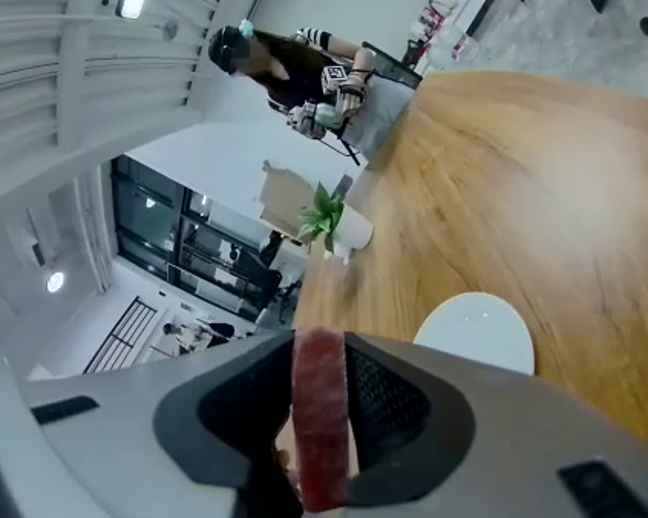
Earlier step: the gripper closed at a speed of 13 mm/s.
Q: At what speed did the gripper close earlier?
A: 13 mm/s
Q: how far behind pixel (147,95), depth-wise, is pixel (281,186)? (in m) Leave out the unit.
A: 1.49
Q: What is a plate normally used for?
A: A plate is normally used for holding or serving food.
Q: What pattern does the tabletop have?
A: The tabletop has a wood grain pattern.
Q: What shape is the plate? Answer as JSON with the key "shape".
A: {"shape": "round"}
